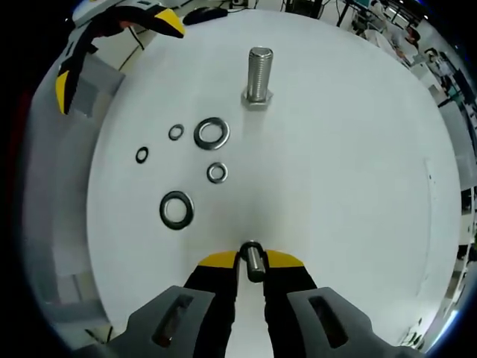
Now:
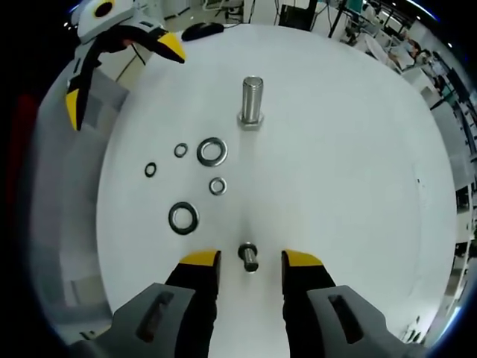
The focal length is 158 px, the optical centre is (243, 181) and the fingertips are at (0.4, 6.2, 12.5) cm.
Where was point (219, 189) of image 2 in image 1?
[219, 177]
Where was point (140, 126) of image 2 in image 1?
[134, 109]
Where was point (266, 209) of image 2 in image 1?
[273, 200]
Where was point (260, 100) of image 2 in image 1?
[268, 75]
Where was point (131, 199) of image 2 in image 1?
[121, 188]
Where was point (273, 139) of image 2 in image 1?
[282, 121]
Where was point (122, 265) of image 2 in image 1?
[114, 261]
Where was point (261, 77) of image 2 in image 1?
[270, 48]
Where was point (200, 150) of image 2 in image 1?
[197, 131]
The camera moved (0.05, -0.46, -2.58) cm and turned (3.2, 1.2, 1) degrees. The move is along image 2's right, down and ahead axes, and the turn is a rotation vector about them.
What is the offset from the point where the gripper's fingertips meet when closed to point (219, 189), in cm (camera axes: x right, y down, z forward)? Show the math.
Same point in image 1: (219, 177)
Lens distortion: small
Corrected for the turn = (219, 177) rotated by (-3.2, -1.2, -1) degrees = (216, 186)
Disparity in x = 216 - 219 = -3 px, too small to triangulate
Depth by eye ≈ 16.7 cm
Right of the camera = (x - centre x) * depth / focal length = (219 - 243) * 16.7 / 158 = -2.5 cm
Down from the camera = (y - centre y) * depth / focal length = (189 - 181) * 16.7 / 158 = 0.8 cm
Offset = (right, down, depth) - fingertips = (-2.5, 0.8, 16.7) - (0.4, 6.2, 12.5) = (-2.9, -5.4, 4.2) cm
Would the fingertips close on that exact spot? no
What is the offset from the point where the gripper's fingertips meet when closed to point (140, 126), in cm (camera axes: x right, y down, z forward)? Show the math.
Same point in image 1: (134, 109)
Lens distortion: too large to triangulate
Depth by eye ≈ 19.0 cm
Right of the camera ≈ -15.5 cm
Down from the camera ≈ -8.2 cm
Offset = (right, down, depth) - fingertips = (-15.5, -8.2, 19.0) - (0.4, 6.2, 12.5) = (-15.9, -14.4, 6.5) cm
Would the fingertips close on that exact spot? no
